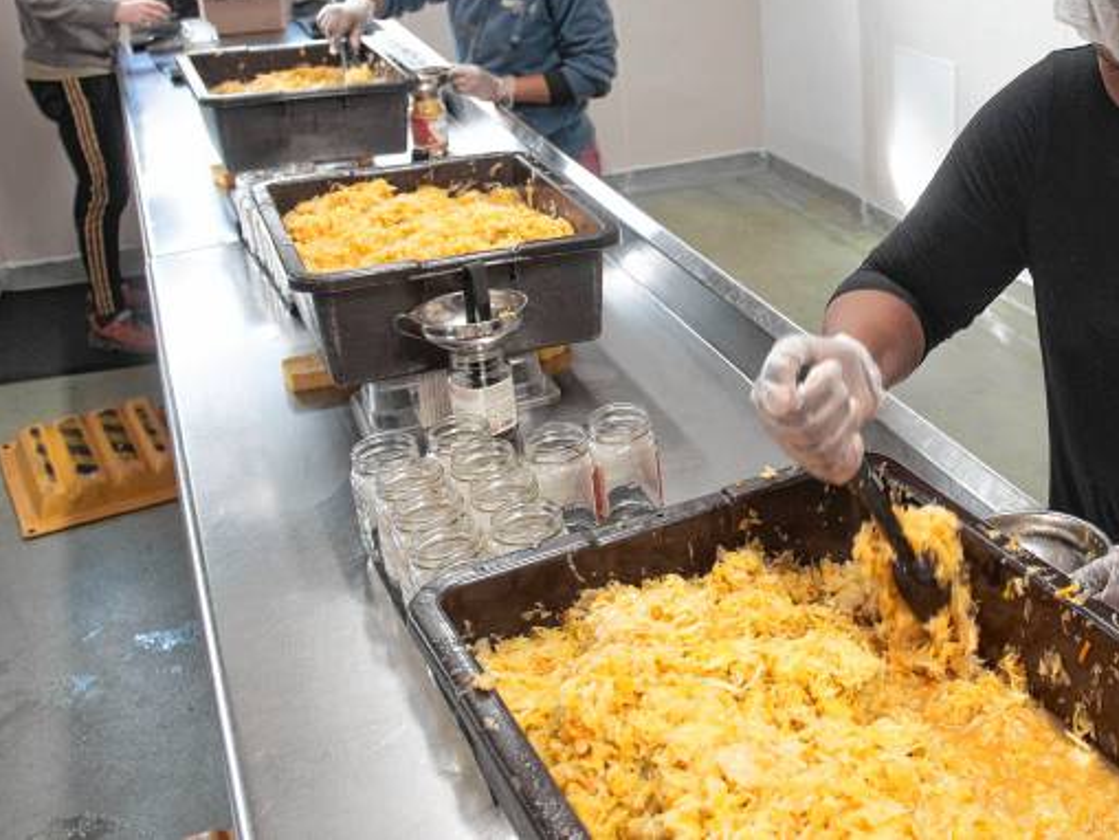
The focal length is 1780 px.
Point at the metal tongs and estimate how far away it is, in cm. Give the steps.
Position in the image: (902, 550)
Edge pixels: (860, 460), (935, 614)
Size in the image = sqrt((935 - 860)^2 + (614 - 460)^2) = 171 px
Actual size: about 12.1 cm
Distance from the camera = focal length * actual size / size in the image = 1780 * 12.1 / 171 = 126.0 cm
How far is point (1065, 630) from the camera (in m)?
1.18
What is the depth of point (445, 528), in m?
1.39
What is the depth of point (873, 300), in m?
1.54
